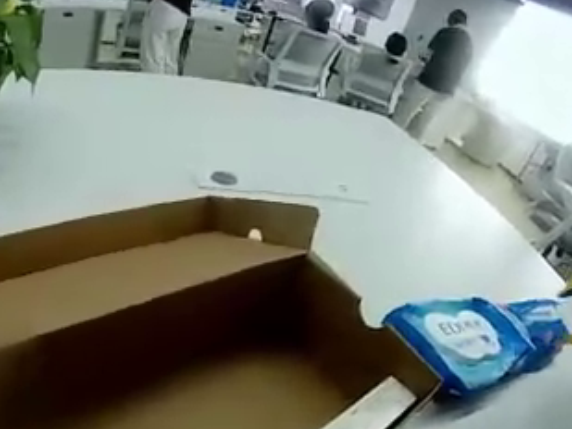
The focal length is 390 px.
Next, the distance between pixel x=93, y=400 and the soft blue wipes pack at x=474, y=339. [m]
About 0.370 m, straight-line.

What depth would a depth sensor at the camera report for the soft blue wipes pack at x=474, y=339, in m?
I'd say 0.367 m.

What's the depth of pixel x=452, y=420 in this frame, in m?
Maybe 0.317 m.

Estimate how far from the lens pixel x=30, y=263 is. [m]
About 0.296 m from the camera.

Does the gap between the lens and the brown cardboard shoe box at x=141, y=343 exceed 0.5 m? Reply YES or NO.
NO

